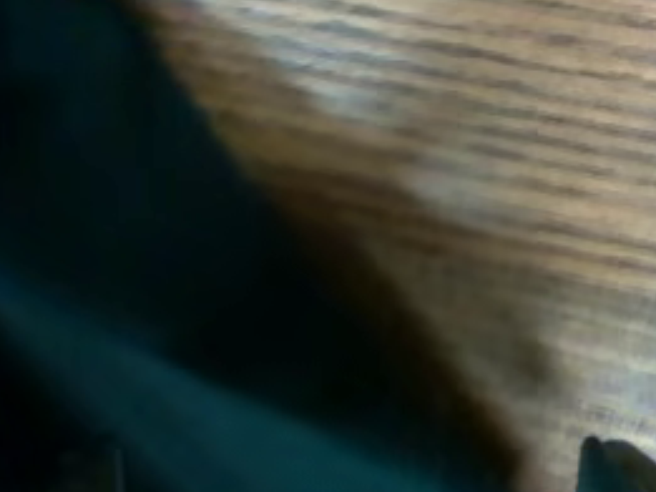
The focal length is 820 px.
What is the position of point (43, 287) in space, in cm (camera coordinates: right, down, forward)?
(-4.0, 0.6, 11.7)

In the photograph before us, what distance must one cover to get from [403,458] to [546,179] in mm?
43

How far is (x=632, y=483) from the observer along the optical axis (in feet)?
0.26

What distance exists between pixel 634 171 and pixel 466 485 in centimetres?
4.9

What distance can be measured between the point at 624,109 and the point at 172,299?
6.4cm

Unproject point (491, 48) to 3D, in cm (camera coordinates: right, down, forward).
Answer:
(1.9, -2.3, 9.4)

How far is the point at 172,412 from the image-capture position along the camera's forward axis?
0.392 feet

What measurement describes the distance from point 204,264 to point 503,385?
43mm

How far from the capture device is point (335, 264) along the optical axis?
0.11 meters

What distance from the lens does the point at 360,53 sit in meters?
0.10

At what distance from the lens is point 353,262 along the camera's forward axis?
0.11m

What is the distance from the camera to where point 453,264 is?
0.11m

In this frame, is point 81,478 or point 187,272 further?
point 187,272

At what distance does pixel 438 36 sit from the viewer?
9.5 cm

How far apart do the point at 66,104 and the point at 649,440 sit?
0.09 m

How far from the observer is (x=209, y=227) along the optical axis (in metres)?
0.11

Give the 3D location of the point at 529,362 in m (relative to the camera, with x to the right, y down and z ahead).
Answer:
(0.027, 0.015, 0.108)

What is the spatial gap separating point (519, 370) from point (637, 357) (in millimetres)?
15

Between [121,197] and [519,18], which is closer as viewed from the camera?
[519,18]

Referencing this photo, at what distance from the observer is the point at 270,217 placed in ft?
0.36

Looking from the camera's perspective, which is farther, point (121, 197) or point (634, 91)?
point (121, 197)
